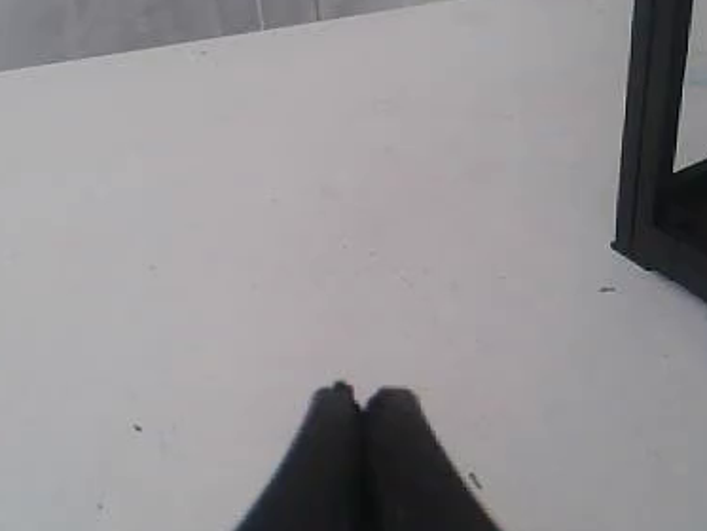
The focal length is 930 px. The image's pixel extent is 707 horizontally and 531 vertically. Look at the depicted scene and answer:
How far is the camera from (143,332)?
1.384 ft

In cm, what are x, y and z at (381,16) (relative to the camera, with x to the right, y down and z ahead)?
(2.3, -20.4, 75.3)

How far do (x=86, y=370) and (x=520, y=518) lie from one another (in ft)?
0.635

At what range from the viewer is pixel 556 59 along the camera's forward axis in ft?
2.126

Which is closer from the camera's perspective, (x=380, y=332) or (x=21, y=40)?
(x=380, y=332)

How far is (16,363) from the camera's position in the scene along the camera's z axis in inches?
16.16

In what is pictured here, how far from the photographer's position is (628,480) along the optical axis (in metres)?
0.331

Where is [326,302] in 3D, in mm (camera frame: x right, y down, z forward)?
(-12, 17, 431)

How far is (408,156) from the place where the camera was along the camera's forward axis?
0.540 meters

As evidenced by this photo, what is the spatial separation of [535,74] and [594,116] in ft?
0.251

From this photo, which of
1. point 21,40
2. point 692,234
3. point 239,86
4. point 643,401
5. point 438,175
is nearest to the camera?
point 643,401

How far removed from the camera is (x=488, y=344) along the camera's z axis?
0.399 metres

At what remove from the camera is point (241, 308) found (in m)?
0.431

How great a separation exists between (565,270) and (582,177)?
0.089 m

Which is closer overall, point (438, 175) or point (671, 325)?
point (671, 325)

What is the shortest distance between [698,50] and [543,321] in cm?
33.8

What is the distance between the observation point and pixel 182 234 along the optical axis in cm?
48.8

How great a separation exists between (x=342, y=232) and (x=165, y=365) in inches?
4.78

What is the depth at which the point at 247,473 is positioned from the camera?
1.154 ft

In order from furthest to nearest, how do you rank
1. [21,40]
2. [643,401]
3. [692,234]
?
[21,40]
[692,234]
[643,401]

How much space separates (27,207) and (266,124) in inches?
6.11

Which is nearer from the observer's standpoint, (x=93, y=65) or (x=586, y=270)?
(x=586, y=270)

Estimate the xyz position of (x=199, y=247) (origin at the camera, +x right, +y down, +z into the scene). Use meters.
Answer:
(-0.078, -0.009, 0.476)
